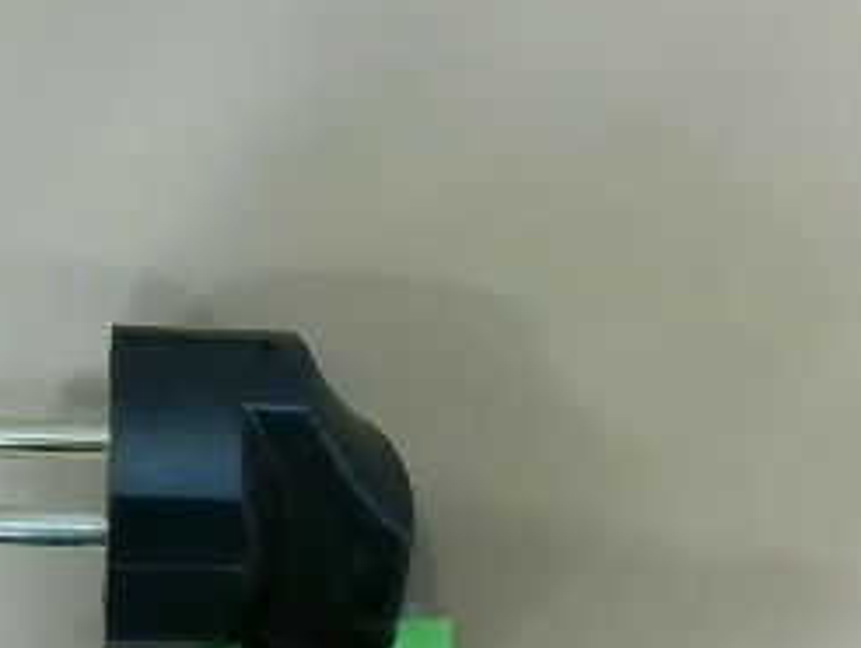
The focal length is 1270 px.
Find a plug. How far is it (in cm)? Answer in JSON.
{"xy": [257, 523], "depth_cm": 12.1}
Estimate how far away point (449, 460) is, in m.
0.156
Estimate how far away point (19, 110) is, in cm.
14.6
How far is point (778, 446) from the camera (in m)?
0.153
